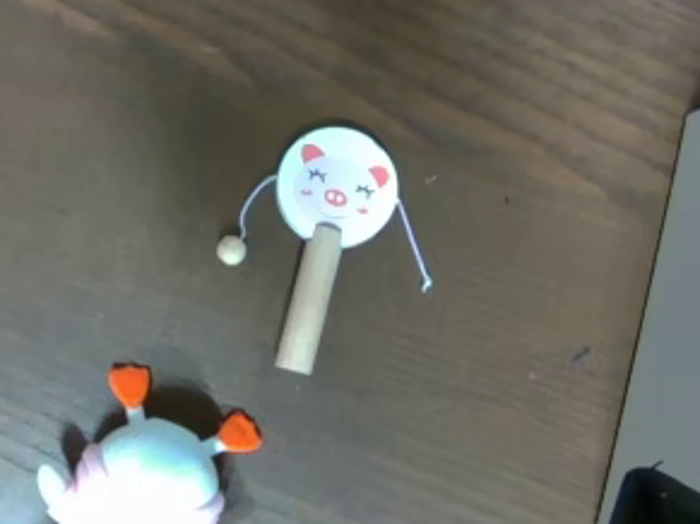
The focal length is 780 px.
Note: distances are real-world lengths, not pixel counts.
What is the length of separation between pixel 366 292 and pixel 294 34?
11.5 centimetres

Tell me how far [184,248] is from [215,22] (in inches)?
3.91

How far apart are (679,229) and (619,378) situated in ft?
0.222

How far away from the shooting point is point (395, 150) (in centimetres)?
34.2

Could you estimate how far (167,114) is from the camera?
0.322 metres

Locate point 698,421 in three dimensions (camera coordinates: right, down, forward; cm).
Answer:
(12.2, 5.7, 30.3)

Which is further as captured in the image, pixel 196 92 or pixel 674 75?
pixel 674 75

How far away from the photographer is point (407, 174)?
0.342 m

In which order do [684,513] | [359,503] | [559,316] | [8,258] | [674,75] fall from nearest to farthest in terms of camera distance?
[684,513] < [8,258] < [359,503] < [559,316] < [674,75]

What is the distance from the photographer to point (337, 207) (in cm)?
32.3

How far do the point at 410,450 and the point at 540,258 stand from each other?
99 millimetres

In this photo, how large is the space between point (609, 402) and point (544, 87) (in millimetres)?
138

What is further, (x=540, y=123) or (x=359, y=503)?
(x=540, y=123)

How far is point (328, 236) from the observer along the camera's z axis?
1.046 ft

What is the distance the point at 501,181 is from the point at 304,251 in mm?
92

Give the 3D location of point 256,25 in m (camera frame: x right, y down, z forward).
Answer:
(-0.041, -0.103, 0.334)

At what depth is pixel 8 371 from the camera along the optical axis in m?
0.299

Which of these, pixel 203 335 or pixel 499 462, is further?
pixel 499 462

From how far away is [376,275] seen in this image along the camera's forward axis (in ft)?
1.099

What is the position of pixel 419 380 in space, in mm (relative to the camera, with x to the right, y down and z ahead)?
(27, 49, 335)

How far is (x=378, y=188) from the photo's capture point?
32.8 cm

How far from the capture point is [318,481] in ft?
1.057

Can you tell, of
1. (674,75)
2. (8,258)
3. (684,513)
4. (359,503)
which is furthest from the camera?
(674,75)
